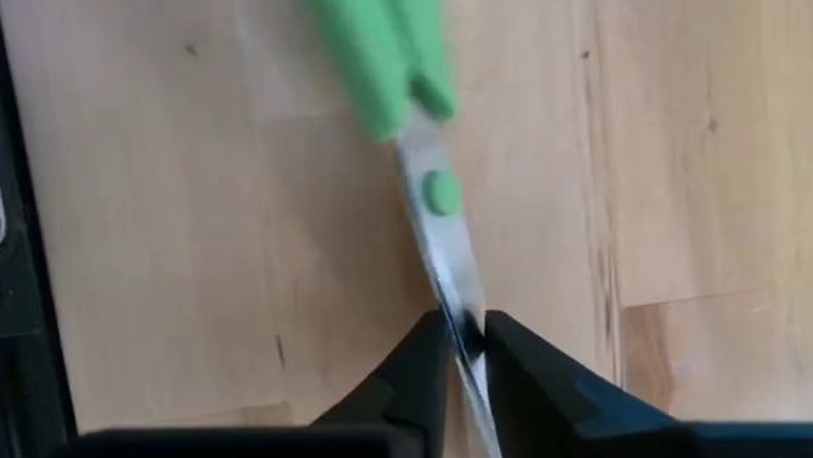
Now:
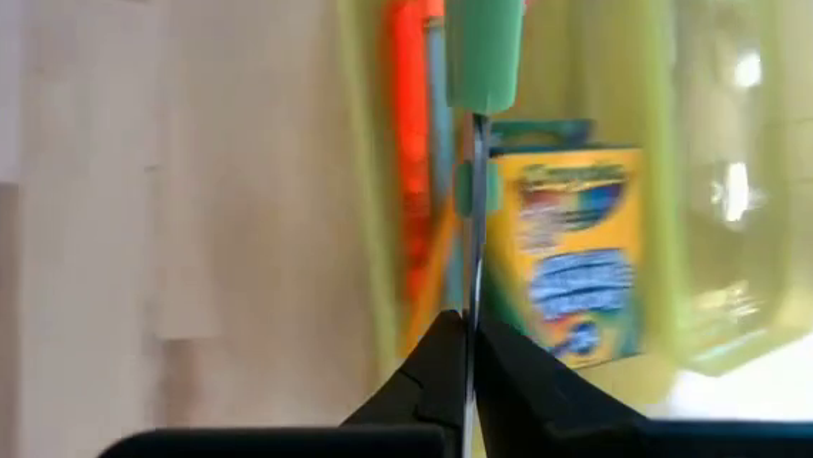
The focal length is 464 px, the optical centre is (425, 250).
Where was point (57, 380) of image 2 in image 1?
hidden
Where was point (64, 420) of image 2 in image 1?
hidden
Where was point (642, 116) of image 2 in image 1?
out of view
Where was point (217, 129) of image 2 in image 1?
out of view
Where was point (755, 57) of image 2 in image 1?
out of view
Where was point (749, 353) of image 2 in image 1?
out of view
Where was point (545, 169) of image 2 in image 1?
out of view
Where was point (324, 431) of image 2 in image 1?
on the gripper
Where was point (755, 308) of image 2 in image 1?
out of view
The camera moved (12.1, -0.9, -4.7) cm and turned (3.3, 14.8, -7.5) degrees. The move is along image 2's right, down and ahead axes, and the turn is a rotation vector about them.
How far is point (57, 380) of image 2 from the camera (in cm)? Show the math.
Same point in image 1: hidden, so can't triangulate
Estimated depth ≈ 16.5 cm
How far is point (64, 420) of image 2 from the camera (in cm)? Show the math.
Same point in image 1: hidden, so can't triangulate
Estimated depth ≈ 16.7 cm
